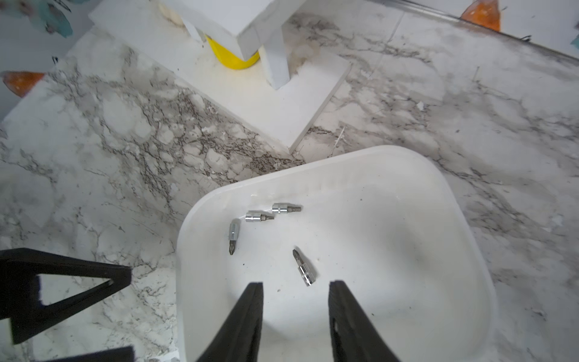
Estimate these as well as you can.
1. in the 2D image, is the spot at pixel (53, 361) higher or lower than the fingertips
lower
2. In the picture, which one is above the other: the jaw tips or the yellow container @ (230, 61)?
the yellow container @ (230, 61)
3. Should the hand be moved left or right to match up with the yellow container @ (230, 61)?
left
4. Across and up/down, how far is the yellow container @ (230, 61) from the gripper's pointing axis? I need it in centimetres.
8.6 centimetres to the left; 9.9 centimetres up
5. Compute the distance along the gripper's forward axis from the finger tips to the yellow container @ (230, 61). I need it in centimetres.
25.5 centimetres
